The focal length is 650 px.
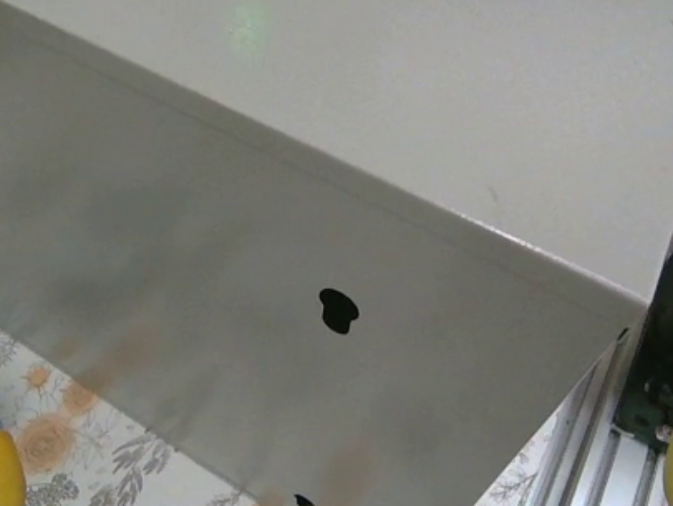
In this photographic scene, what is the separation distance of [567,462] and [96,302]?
35.6cm

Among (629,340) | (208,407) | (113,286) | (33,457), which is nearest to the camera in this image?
(113,286)

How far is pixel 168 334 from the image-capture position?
0.319 metres

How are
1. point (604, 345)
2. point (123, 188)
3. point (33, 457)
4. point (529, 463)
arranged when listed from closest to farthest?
point (604, 345) → point (123, 188) → point (33, 457) → point (529, 463)

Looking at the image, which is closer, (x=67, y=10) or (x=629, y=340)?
(x=67, y=10)

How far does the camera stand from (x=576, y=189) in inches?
6.49

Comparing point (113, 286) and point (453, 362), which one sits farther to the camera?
point (113, 286)

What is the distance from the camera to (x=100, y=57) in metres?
0.188

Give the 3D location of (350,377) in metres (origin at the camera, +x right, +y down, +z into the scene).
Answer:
(0.005, 0.046, 0.245)

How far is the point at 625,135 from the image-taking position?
0.179 metres

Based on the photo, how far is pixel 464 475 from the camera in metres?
0.252

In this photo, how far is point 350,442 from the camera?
0.943 feet

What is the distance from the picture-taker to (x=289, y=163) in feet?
0.578

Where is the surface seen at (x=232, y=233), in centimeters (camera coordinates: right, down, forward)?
(-3.5, -0.7, 21.8)

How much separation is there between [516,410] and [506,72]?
0.339ft

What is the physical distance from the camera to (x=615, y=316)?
0.152 meters

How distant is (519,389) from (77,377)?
38.0cm

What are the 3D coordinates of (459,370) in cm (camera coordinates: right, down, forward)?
(3.8, 3.6, 20.3)

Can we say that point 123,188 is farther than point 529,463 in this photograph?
No

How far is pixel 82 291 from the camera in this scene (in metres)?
0.341

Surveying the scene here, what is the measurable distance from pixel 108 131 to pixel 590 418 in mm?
438

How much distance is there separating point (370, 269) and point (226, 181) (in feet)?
0.171

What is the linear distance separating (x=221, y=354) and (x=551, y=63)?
18.8cm
